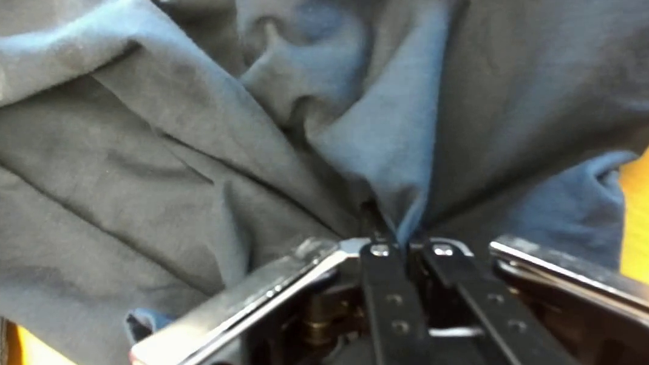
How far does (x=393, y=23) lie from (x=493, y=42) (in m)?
0.039

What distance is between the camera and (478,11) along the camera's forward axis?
0.560 feet

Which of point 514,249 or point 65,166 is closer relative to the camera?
point 514,249

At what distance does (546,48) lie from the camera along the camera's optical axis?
16.6 cm

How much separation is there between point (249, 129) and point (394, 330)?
103mm

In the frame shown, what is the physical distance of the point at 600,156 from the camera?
6.57 inches

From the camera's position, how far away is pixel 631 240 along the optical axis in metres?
0.177

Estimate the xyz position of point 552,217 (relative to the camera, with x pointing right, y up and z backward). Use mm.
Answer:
(83, -13, -165)

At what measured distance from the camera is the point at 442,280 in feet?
0.363

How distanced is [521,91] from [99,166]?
173 millimetres

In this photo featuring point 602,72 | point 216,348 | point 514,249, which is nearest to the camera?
point 216,348

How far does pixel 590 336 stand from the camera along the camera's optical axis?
10.9 cm

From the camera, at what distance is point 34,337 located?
199 millimetres

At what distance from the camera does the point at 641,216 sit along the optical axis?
17.7 centimetres

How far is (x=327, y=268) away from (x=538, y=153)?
0.099 meters

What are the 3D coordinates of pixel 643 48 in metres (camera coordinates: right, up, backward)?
(0.114, 0.048, -0.163)

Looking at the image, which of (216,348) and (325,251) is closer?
(216,348)

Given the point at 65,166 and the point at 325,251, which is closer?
the point at 325,251

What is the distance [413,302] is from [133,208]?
0.135 m

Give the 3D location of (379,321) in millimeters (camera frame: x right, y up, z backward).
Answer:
(11, -28, -89)

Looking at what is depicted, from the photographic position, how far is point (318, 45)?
16.7cm

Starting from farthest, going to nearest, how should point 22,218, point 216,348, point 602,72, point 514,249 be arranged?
point 22,218
point 602,72
point 514,249
point 216,348

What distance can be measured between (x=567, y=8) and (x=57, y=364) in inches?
10.15
